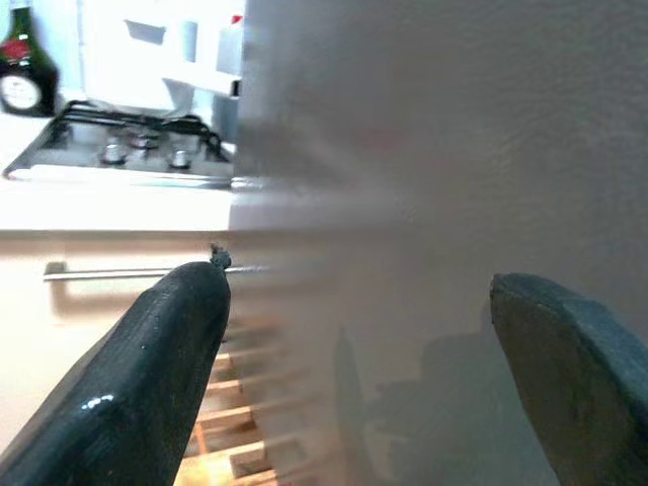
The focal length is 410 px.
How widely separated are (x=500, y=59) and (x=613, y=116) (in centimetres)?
4.1

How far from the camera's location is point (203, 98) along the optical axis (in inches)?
31.35

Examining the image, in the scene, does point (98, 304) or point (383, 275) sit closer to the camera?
point (383, 275)

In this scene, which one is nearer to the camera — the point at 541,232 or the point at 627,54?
the point at 627,54

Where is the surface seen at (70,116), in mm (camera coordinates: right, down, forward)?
(-434, -218, 693)

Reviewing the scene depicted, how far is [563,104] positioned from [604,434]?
3.27 inches

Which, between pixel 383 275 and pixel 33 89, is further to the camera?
pixel 33 89

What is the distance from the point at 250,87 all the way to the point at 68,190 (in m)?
0.230

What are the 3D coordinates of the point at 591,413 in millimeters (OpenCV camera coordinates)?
(43, 27, 66)

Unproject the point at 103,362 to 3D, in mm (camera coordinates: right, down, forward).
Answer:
(-33, 17, 61)

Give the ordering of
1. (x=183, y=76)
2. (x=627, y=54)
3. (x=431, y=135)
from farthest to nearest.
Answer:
(x=183, y=76), (x=431, y=135), (x=627, y=54)

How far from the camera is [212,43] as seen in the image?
2.740 feet

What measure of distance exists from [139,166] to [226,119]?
0.351 m

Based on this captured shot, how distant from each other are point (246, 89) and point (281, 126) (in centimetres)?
11.8

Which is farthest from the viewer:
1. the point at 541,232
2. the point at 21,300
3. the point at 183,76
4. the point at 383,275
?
the point at 183,76

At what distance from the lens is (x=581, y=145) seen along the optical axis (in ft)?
0.346

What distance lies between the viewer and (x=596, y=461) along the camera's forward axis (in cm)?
6.6

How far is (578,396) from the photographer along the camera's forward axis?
0.069 m

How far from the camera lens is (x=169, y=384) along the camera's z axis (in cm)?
6.7

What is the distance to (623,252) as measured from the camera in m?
0.098

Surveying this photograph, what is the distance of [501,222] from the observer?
129 mm

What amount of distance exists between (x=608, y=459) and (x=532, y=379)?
2.0 cm

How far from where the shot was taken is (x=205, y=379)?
8.5cm
